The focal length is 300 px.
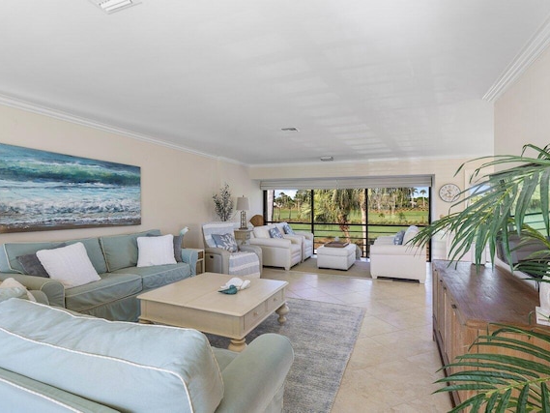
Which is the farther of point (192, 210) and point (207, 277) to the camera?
point (192, 210)

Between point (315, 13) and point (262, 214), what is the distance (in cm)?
672

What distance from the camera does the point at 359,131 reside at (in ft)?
13.3

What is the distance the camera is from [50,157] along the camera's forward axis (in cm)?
329

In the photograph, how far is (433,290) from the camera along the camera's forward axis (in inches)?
121

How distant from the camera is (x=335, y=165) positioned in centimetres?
683

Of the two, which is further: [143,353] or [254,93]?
[254,93]

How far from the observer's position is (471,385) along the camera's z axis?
81 centimetres

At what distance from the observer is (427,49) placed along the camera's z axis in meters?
1.98

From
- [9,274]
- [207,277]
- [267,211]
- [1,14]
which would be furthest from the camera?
[267,211]

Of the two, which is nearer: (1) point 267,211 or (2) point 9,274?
(2) point 9,274

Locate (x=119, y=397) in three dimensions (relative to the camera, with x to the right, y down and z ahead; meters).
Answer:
(-0.41, 0.51, 0.79)

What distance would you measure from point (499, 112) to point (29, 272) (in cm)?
444

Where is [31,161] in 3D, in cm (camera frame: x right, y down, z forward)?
(-255, -48, 311)

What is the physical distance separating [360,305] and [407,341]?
1.03 meters

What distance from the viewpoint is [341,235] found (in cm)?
777

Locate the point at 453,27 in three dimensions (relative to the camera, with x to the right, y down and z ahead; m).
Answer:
(1.03, -1.03, 1.72)

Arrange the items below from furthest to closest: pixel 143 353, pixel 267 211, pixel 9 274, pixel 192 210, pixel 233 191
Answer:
1. pixel 267 211
2. pixel 233 191
3. pixel 192 210
4. pixel 9 274
5. pixel 143 353

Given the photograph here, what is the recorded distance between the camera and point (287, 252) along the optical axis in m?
5.93

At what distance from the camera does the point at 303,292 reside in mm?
4459

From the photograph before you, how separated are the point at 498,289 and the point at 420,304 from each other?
88.1 inches

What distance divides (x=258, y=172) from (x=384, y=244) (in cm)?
345

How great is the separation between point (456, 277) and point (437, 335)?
0.78m
